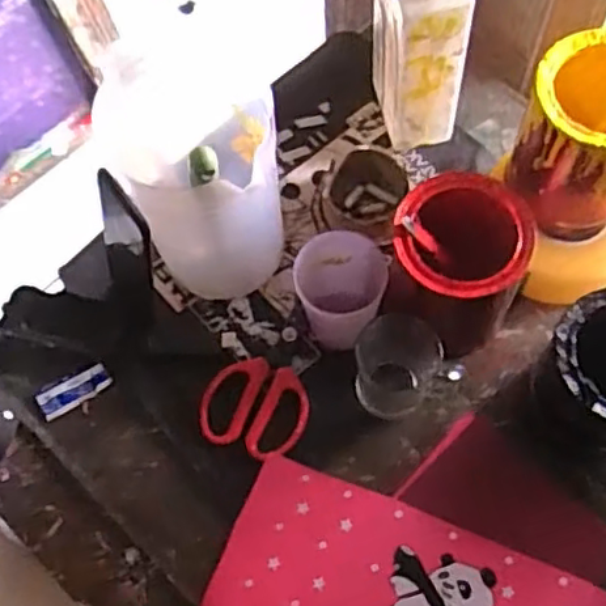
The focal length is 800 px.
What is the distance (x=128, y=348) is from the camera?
2.435ft

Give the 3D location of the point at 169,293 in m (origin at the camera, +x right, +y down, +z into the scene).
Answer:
(-0.125, -0.008, 0.759)

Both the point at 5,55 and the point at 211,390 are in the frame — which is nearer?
the point at 211,390

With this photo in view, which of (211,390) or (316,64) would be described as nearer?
(211,390)

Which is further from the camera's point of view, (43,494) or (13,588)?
(13,588)

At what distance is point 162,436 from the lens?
72.1 centimetres

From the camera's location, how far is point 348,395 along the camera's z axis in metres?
0.736

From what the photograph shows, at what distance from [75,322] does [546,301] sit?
1.425 ft

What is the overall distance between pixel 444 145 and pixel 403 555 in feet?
1.342

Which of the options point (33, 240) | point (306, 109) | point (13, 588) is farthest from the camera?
point (33, 240)

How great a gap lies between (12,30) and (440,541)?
4.007ft

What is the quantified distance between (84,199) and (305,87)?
89.9cm

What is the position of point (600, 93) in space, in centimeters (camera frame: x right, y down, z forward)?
(24.0, -16.9, 65.0)

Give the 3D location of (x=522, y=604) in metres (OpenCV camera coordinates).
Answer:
(0.173, 0.237, 0.612)

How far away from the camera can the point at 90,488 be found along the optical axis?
0.707m

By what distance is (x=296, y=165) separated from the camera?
0.816m

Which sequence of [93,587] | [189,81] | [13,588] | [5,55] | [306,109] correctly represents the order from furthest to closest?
[189,81] > [5,55] > [13,588] > [306,109] > [93,587]

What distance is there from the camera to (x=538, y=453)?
694 millimetres

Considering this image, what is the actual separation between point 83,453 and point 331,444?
0.731 feet

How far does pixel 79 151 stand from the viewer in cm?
160.2

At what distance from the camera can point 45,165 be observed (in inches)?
62.05

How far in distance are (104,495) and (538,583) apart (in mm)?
376

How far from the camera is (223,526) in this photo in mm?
678
